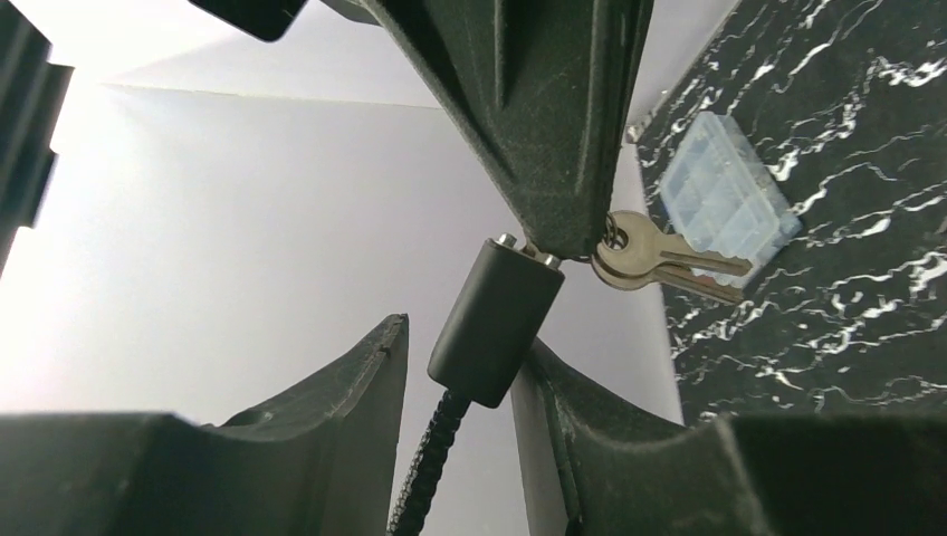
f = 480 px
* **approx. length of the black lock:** 3.1 cm
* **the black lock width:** 1.7 cm
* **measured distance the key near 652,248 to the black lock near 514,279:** 3.0 cm
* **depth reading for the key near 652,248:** 10.0 cm
